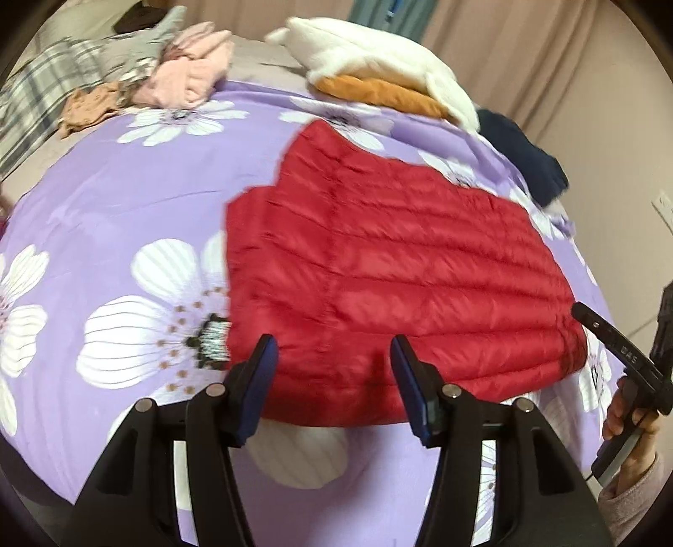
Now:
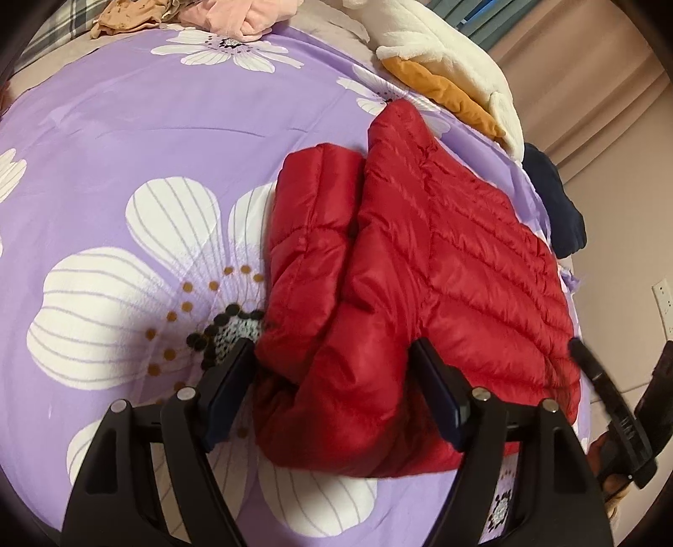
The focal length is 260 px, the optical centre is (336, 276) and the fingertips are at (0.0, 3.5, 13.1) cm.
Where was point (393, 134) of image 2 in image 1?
[295, 159]
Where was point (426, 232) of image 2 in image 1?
[321, 233]
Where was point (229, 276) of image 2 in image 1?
[206, 296]
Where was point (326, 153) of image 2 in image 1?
[250, 194]
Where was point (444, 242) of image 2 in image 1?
[341, 235]
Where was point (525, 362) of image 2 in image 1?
[460, 313]
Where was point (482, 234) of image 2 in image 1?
[393, 214]
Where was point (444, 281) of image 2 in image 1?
[344, 265]
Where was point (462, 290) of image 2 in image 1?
[362, 268]
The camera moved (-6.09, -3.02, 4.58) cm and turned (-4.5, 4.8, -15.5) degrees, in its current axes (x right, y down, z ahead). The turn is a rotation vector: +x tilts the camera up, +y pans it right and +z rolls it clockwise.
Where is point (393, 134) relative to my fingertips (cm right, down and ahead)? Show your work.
Match in image 1: (295, 159)
Lens distortion: too large to triangulate
Depth ≈ 16.1 cm
Right of the camera ≈ 4.0 cm
Down from the camera ≈ -10.0 cm
Offset = (right, down, depth) - fingertips = (4.0, -10.0, 16.1) - (0.0, 3.5, 13.1) = (4.0, -13.5, 3.0) cm
Would the fingertips close on that exact spot? no
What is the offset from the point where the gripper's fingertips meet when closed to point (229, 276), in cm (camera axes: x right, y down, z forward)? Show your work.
Match in image 1: (206, 296)
Lens distortion: too large to triangulate
Depth ≈ 14.4 cm
Right of the camera ≈ -6.3 cm
Down from the camera ≈ 0.0 cm
Offset = (right, down, depth) - fingertips = (-6.3, 0.0, 14.4) - (0.0, 3.5, 13.1) = (-6.3, -3.5, 1.3) cm
Would the fingertips close on that exact spot? no
